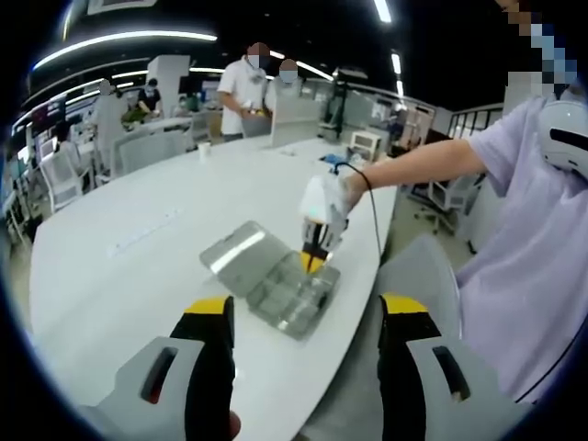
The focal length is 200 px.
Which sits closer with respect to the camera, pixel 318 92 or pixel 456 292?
pixel 456 292

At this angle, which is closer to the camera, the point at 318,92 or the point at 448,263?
the point at 448,263

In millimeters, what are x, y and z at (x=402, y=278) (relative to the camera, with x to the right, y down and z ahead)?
(219, 140, 369)

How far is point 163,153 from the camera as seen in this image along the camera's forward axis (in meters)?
0.93

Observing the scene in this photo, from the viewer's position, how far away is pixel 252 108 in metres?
1.47

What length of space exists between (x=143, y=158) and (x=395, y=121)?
214.74 inches

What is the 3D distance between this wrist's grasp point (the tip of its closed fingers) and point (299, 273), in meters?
0.25

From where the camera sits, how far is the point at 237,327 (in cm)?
29.3

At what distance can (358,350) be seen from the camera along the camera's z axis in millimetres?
288

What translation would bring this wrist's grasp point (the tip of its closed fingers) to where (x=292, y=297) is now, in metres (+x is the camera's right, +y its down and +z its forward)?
(-0.014, 0.095, 0.196)

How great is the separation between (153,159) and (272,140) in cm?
78.0

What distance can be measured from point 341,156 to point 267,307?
1129 mm

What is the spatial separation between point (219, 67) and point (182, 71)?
1.11 metres

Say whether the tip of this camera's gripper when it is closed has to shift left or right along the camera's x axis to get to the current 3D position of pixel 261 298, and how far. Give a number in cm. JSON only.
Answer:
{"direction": "left", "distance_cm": 7.0}

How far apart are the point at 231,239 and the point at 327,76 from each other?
5.87 m

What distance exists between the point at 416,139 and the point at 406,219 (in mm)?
3474

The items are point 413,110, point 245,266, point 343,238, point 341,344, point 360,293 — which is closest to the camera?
point 341,344

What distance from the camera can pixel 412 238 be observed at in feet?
6.37

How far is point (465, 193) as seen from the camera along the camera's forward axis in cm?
183.7

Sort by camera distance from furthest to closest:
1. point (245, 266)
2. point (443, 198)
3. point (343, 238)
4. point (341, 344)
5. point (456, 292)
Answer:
point (443, 198) > point (343, 238) > point (245, 266) > point (341, 344) > point (456, 292)

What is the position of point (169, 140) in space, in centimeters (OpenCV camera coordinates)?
(-81.4, -45.5, 93.6)

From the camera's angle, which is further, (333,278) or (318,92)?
(318,92)

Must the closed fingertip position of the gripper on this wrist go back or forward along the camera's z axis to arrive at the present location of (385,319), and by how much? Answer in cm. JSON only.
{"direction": "back", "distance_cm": 4.8}

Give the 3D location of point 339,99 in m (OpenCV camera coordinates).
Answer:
(0.437, -1.338, 1.980)

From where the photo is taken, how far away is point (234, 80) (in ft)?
4.33

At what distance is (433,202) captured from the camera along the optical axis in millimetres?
2523

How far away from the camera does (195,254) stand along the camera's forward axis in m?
0.42
